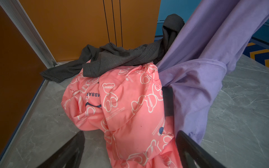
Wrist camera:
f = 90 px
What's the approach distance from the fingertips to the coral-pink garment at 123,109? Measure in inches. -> 3.0in
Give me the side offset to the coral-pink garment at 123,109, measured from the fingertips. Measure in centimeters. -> left: 1.4cm
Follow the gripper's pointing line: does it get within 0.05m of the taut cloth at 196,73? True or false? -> false
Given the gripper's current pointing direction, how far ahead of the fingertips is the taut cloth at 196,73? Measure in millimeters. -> 93mm
